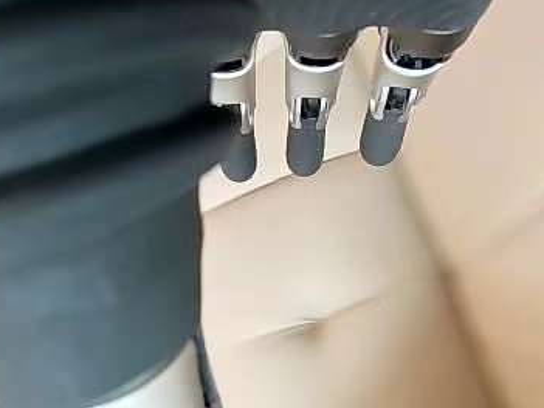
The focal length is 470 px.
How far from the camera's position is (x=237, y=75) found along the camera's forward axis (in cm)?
13.2

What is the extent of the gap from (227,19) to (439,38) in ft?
0.235

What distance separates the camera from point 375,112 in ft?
0.528

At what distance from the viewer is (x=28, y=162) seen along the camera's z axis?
2.13 inches

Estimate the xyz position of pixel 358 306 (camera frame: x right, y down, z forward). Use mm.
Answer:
(116, 137, 624)

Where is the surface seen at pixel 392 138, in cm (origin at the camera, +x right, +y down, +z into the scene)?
(4.4, -2.4, 17.3)

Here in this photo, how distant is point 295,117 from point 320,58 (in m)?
0.035

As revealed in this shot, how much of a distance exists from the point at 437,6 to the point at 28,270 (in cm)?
8.1

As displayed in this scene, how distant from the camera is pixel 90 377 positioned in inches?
2.55

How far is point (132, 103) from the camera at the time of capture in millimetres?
57

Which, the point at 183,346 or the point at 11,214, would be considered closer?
the point at 11,214

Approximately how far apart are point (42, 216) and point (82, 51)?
0.77 inches

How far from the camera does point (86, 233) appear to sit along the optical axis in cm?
5.9

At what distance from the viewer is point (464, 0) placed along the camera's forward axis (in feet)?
0.283

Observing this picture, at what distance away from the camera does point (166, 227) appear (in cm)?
6.7

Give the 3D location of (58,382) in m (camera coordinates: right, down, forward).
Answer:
(-0.029, 0.024, 0.064)

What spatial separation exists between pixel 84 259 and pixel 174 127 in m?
0.021

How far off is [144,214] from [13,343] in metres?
0.024

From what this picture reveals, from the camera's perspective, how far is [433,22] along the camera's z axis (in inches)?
3.62
